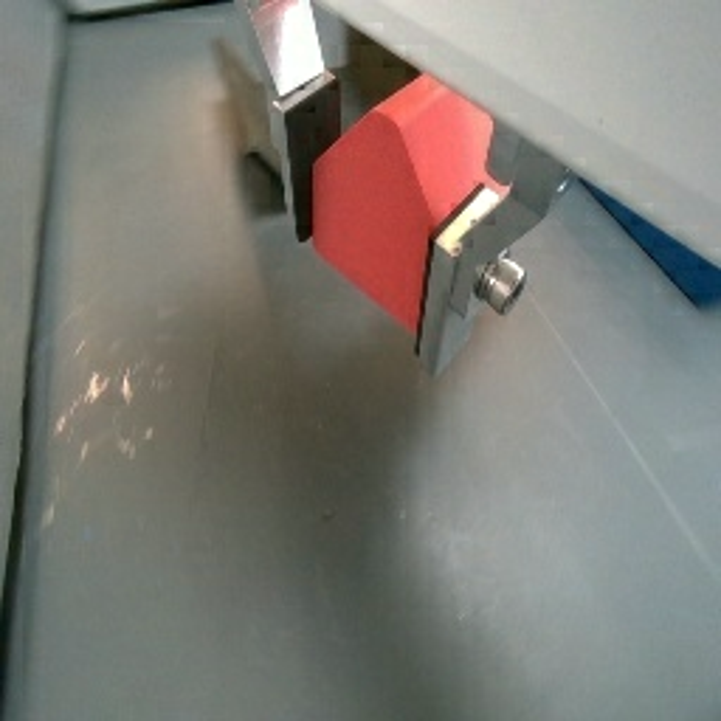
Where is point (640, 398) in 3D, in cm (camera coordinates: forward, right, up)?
(20.7, 13.7, -1.3)

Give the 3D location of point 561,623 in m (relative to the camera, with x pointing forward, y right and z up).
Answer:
(0.157, 0.076, -0.071)

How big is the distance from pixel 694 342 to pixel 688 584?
4.13 inches

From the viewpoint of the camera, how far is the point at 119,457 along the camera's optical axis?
0.188 meters

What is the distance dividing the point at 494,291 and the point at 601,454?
11.6 centimetres

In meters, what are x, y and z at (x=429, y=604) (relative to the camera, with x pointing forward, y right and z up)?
(0.160, 0.028, -0.067)

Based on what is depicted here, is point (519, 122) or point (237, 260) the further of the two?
point (237, 260)

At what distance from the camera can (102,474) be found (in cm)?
18.4

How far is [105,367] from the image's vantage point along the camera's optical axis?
0.695 feet

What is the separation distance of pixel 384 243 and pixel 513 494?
99 mm

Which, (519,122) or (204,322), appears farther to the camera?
(204,322)

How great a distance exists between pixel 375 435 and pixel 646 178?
0.145 m

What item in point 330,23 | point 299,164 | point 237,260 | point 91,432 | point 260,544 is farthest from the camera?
point 330,23

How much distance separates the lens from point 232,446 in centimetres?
19.2

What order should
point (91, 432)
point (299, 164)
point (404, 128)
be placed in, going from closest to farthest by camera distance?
point (404, 128) → point (299, 164) → point (91, 432)

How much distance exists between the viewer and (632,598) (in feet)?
0.530

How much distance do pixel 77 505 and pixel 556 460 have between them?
201 millimetres

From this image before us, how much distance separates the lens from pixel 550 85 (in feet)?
0.210

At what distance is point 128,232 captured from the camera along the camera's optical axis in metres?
0.262

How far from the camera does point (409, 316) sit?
14.4cm

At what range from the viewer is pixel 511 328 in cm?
22.7

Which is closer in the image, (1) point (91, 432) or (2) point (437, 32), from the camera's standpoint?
(2) point (437, 32)

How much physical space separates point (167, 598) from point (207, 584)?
1.4cm
